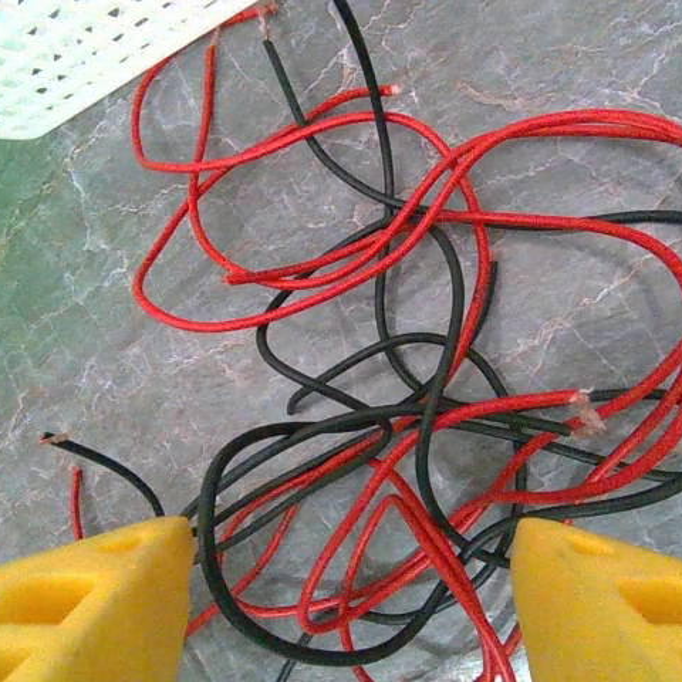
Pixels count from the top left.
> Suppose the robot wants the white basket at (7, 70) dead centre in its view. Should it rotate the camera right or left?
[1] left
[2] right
1
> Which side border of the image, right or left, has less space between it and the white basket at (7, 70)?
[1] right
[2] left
2
